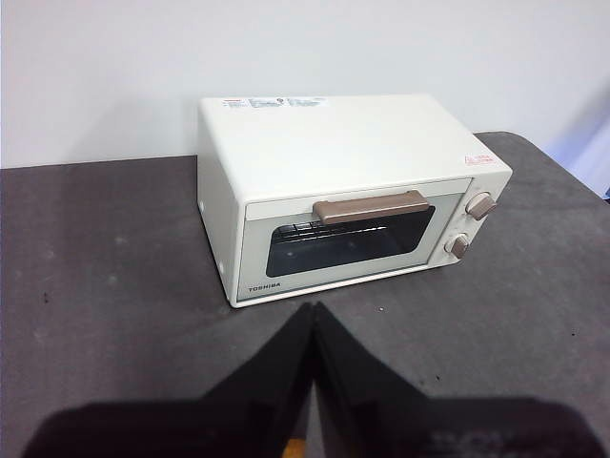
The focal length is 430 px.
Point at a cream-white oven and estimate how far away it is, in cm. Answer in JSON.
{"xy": [325, 193], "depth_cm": 45.7}
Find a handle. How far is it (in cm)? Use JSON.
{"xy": [410, 202], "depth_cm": 48.7}
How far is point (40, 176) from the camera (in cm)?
69.4
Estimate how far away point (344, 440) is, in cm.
8.0
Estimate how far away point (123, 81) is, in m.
0.675
